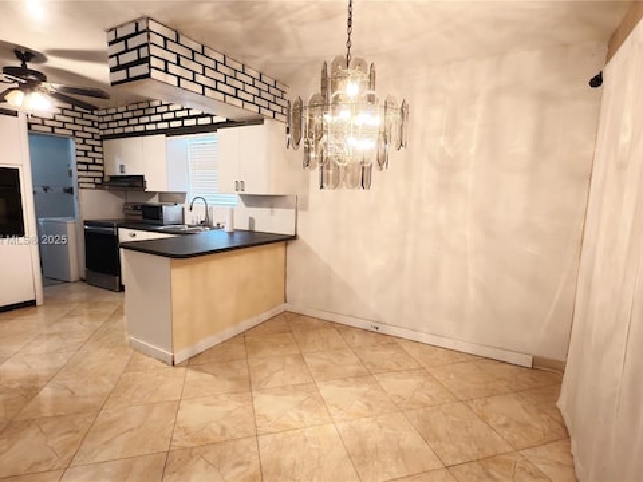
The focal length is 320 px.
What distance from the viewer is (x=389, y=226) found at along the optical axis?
10.1 feet

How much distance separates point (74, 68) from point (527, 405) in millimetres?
4691

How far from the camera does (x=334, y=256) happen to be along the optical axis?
3.40 metres

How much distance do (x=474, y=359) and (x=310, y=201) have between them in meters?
2.15

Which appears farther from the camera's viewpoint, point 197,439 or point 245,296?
point 245,296

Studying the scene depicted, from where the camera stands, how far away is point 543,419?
199cm

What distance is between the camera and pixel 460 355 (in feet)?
9.15

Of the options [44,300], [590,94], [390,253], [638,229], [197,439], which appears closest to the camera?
[638,229]

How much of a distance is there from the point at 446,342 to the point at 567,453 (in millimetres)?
1214

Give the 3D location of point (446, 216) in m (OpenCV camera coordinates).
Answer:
(1.09, -0.21, 2.80)

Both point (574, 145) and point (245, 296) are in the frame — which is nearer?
point (574, 145)

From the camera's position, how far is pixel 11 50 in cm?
270

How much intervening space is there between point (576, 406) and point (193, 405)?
2.22 metres

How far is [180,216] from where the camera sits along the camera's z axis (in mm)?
4424

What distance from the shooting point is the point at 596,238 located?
1716 mm

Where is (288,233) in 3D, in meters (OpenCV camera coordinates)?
(-0.36, -0.08, 3.62)

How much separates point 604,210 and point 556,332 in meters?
1.34

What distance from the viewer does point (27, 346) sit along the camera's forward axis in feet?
9.18

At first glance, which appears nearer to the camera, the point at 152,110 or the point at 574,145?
the point at 574,145

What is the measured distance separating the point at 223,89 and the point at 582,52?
2695 mm

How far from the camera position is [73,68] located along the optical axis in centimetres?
308

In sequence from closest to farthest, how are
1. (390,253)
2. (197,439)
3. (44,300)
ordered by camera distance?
(197,439) < (390,253) < (44,300)

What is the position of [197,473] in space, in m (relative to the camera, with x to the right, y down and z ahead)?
(-0.59, 1.11, 1.55)
